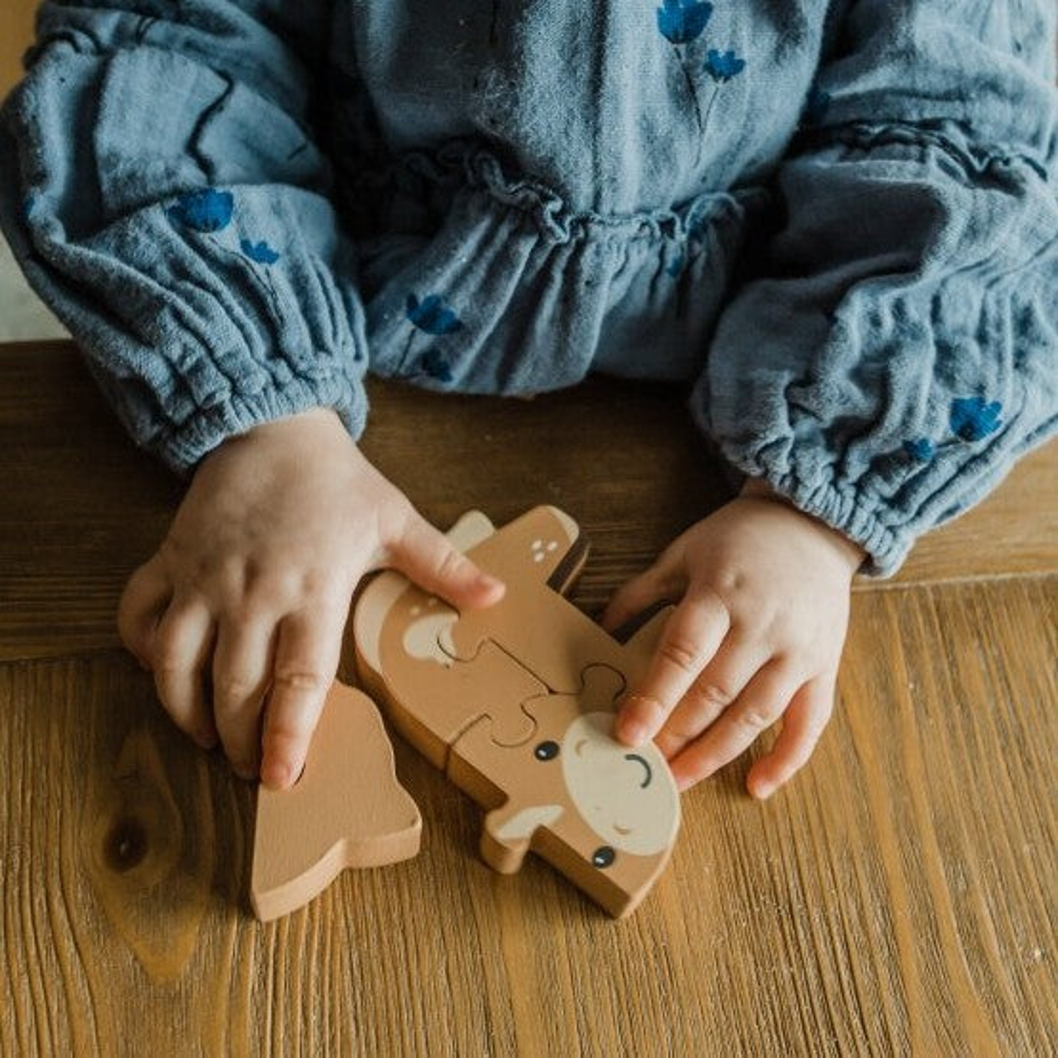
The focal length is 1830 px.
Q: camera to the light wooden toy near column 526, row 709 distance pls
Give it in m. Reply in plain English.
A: From where the picture was taken, the light wooden toy near column 526, row 709 is about 0.509 m away.
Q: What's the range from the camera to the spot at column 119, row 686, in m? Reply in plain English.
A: The spot at column 119, row 686 is at a depth of 0.520 m.
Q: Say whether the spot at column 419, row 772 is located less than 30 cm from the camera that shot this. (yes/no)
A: no
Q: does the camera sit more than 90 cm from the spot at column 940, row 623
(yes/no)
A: no
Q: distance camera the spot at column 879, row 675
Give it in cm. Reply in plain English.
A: The z-distance from the camera to the spot at column 879, row 675 is 54.5 cm.
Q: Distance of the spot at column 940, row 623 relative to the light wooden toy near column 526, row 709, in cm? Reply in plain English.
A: The distance from the light wooden toy near column 526, row 709 to the spot at column 940, row 623 is 13.5 cm.
